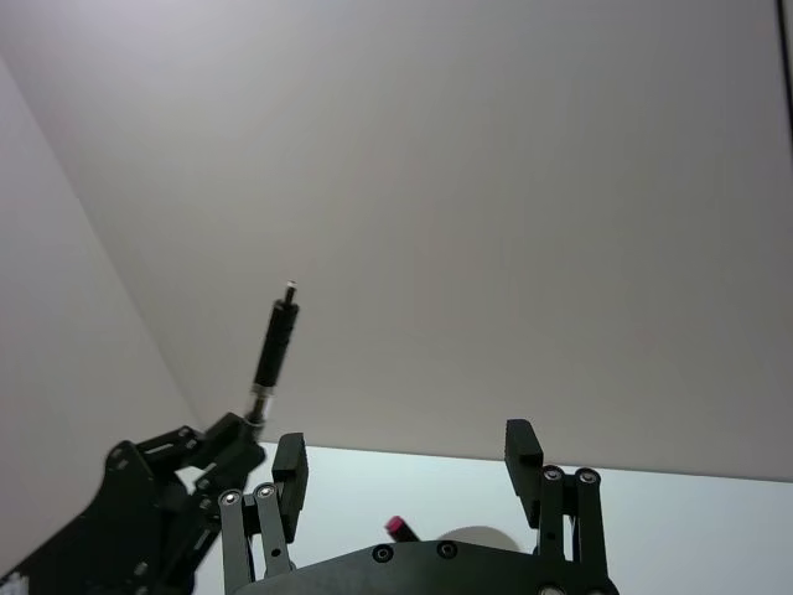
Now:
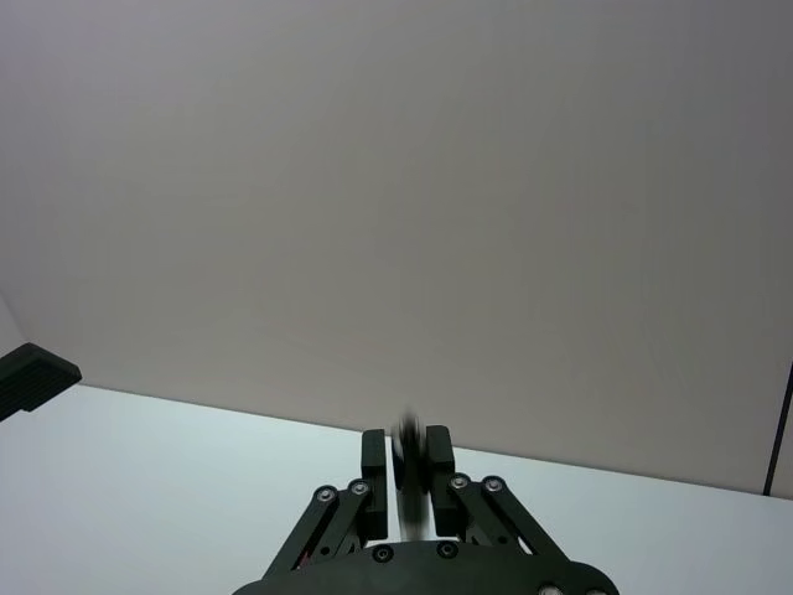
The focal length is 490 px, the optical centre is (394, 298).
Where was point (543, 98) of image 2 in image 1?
[540, 169]
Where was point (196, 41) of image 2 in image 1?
[288, 170]
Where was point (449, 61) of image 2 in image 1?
[466, 154]
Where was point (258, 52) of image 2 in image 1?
[331, 170]
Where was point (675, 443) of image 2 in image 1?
[730, 440]
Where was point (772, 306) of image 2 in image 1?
[775, 304]
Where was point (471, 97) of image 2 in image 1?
[487, 177]
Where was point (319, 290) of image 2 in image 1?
[400, 341]
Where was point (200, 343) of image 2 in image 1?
[315, 397]
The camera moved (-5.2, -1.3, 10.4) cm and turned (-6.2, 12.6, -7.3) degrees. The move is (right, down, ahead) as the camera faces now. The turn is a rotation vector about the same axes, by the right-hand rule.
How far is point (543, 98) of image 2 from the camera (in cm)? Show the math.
In image 1: (540, 169)
Lens distortion: small
Corrected for the turn = (540, 169) rotated by (6.2, -12.6, 7.3) degrees = (449, 130)
Parallax in x = 449 - 543 = -94 px
Pixels from centre = 449 - 394 = 55 px
Depth = (focal length * move right - pixels from centre * move ahead) / parallax = (490 * (-5.2) - 55 * 10.4) / (-94) = (-2548 - 572) / (-94) = -3120 / (-94) = 33.2 cm
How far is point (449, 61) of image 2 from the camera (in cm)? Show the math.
In image 1: (466, 154)
Lens distortion: small
Corrected for the turn = (466, 154) rotated by (6.2, -12.6, 7.3) degrees = (380, 100)
Parallax in x = 380 - 449 = -69 px
Pixels from centre = 380 - 394 = -14 px
Depth = (focal length * move right - pixels from centre * move ahead) / parallax = (490 * (-5.2) - (-14) * 10.4) / (-69) = (-2548 - (-145.6)) / (-69) = -2402.4 / (-69) = 34.8 cm
